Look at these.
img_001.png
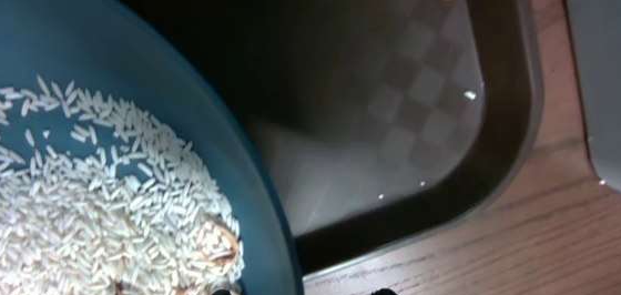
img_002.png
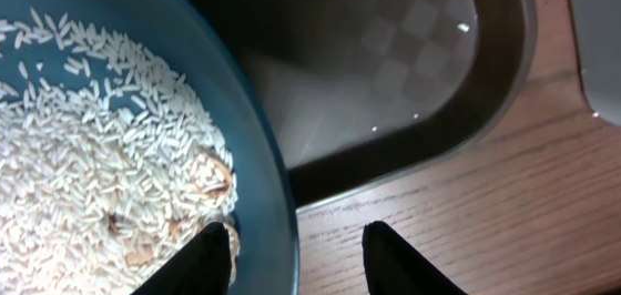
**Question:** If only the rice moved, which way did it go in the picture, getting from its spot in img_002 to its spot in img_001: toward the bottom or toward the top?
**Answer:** toward the bottom

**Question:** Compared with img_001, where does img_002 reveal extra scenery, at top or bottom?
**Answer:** bottom

